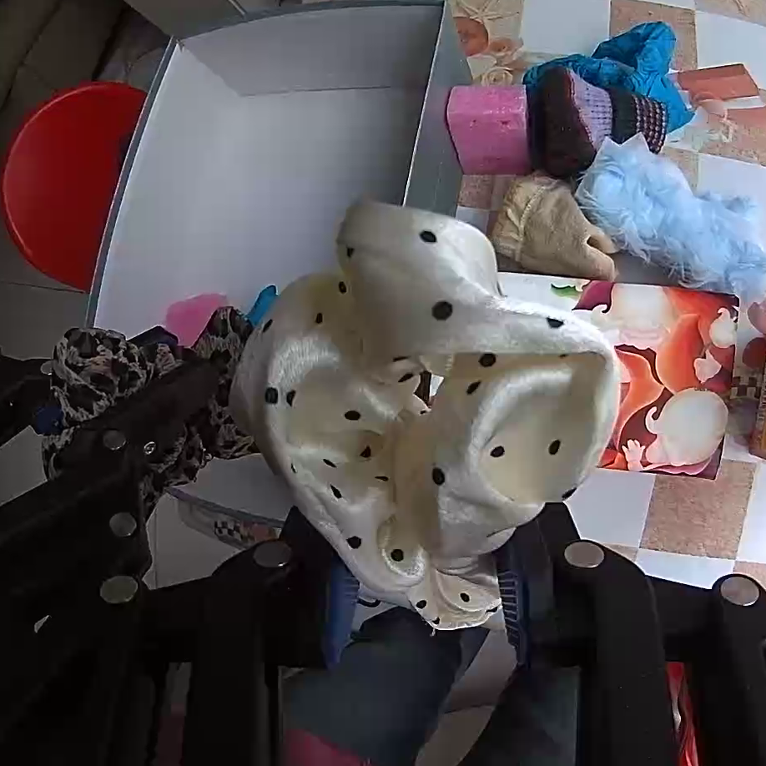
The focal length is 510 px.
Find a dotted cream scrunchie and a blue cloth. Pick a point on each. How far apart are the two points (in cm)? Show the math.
Dotted cream scrunchie: at (417, 491), depth ~ 8.2 cm
Blue cloth: at (631, 61), depth ~ 26.7 cm
Offset in the image plane ~ 22.5 cm
Depth offset = 26.7 - 8.2 = 18.5 cm
Straight-line distance = sqrt(offset in the image plane**2 + depth offset**2) = sqrt(22.5**2 + 18.5**2) = 29.1 cm
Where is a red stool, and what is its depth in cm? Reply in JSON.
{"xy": [65, 159], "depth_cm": 58.8}
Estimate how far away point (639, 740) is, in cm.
4.1
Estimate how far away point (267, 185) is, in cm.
36.6
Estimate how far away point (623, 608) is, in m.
0.06
